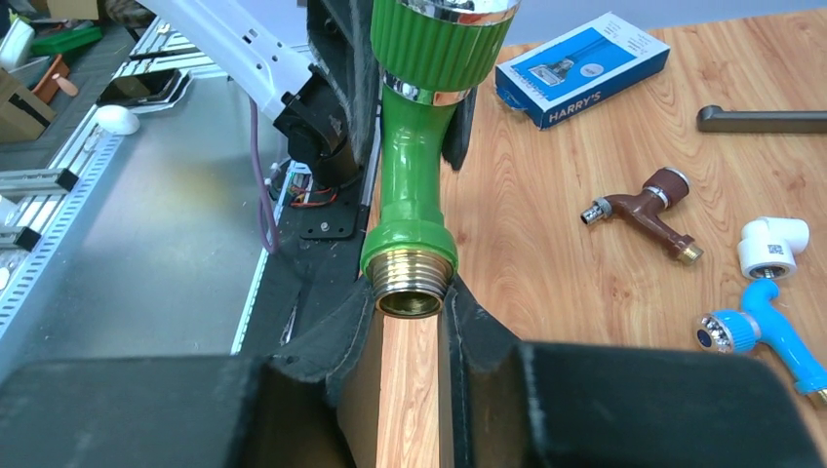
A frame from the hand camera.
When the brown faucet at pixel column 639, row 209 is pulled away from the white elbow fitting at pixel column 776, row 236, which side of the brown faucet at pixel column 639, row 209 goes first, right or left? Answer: left
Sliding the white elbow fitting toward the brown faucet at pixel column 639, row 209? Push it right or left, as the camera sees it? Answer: left
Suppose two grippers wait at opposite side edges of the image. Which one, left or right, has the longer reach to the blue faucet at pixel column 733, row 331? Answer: left
